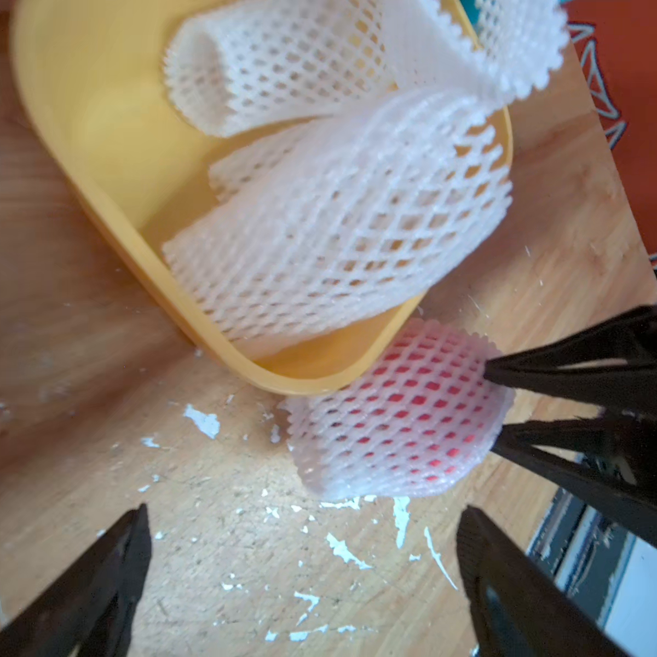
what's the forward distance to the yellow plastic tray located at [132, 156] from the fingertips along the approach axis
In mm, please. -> 122 mm
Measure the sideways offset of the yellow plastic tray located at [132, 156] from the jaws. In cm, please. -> left 8.0 cm
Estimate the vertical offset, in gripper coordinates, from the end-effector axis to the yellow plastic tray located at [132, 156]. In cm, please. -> up 7.3 cm
